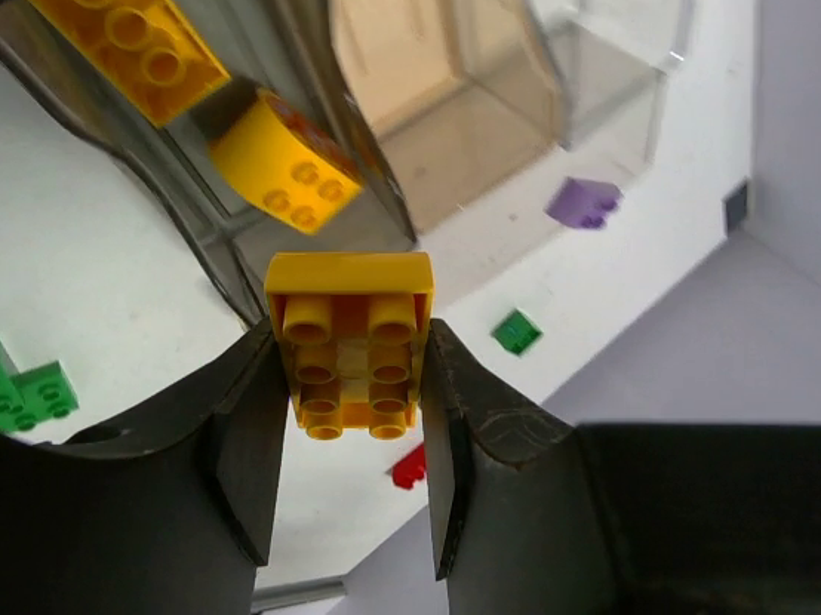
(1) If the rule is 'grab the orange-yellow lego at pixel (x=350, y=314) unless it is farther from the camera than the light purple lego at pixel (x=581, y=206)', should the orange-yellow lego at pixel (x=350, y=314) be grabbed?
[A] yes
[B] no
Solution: [A]
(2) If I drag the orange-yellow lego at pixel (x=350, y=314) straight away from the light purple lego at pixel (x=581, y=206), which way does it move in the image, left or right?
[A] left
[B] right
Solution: [A]
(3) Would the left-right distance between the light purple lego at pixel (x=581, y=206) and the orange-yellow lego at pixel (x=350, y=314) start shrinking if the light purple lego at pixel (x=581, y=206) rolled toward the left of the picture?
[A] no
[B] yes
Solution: [B]
